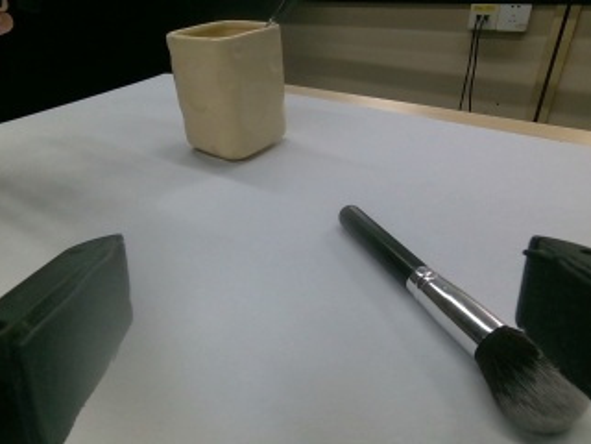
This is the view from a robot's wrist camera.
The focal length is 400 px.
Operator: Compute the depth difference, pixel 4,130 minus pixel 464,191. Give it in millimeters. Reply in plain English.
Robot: The additional distance from the camera to pixel 4,130, beyond pixel 464,191, is 174 mm.
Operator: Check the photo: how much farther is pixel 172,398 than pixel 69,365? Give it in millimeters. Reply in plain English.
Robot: The difference in camera distance, pixel 172,398 minus pixel 69,365, is 112 mm.
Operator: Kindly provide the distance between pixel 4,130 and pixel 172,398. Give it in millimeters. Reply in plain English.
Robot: Going straight from pixel 4,130 to pixel 172,398 covers 475 mm.
